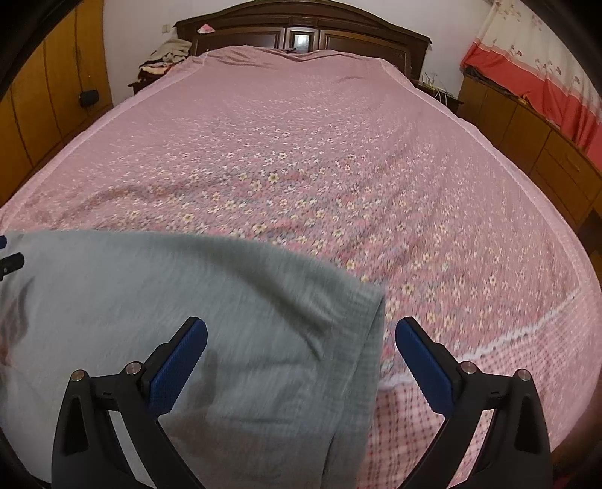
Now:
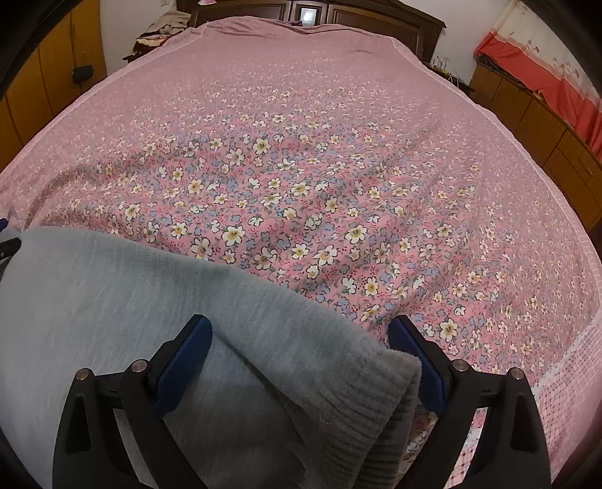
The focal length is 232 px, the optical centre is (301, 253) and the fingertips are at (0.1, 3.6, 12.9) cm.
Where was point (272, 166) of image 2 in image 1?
[281, 191]
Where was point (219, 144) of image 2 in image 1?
[244, 176]
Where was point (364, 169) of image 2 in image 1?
[342, 190]
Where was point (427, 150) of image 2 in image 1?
[395, 171]
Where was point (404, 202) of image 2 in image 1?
[370, 211]
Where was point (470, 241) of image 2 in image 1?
[424, 233]
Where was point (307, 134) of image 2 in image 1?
[303, 168]
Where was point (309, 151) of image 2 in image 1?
[305, 180]
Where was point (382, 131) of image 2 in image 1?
[358, 160]
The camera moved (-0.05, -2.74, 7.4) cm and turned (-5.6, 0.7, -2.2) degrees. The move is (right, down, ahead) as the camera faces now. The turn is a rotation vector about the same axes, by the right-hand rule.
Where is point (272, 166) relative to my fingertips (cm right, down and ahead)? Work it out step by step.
In image 1: (281, 191)
Lens distortion: small
Corrected for the turn = (281, 191) rotated by (5.6, -0.7, 2.2) degrees = (280, 165)
Parallax in x = 280 - 272 = 8 px, too small to triangulate
Depth by eye ≈ 14.5 cm
Right of the camera ≈ -1.9 cm
Down from the camera ≈ -5.8 cm
From the fingertips = (right, down, depth) - fingertips = (-1.9, -5.8, 14.5) - (0.1, 3.6, 12.9) = (-2.0, -9.4, 1.6) cm
Would closing now pinch that exact spot? no
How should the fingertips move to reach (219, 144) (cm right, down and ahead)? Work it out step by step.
In image 1: (244, 176)
Lens distortion: too large to triangulate
Depth by eye ≈ 15.2 cm
Right of the camera ≈ -6.2 cm
Down from the camera ≈ -8.2 cm
From the fingertips = (right, down, depth) - fingertips = (-6.2, -8.2, 15.2) - (0.1, 3.6, 12.9) = (-6.3, -11.8, 2.3) cm
Would closing now pinch that exact spot? no
